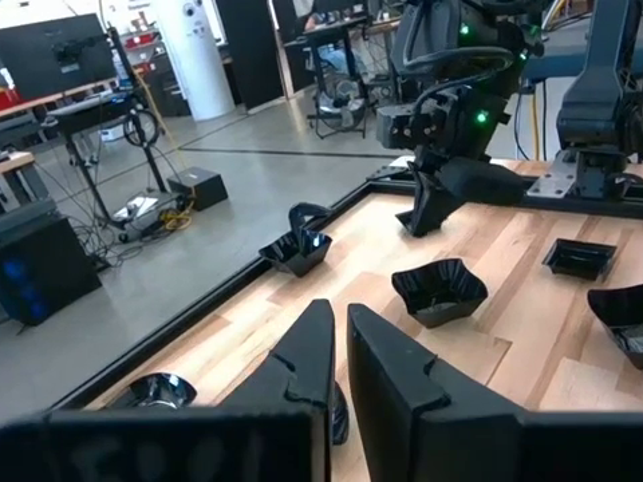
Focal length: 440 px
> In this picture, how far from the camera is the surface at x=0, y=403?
Its depth is about 186.4 centimeters.
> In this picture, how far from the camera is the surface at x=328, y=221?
Its depth is about 75.2 centimeters.
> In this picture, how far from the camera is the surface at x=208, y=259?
Its depth is about 265.8 centimeters.
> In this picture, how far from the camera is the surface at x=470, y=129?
Its depth is about 39.6 centimeters.
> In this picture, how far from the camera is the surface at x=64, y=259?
Its depth is about 244.2 centimeters.
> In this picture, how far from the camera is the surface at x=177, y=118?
Its depth is about 611.8 centimeters.
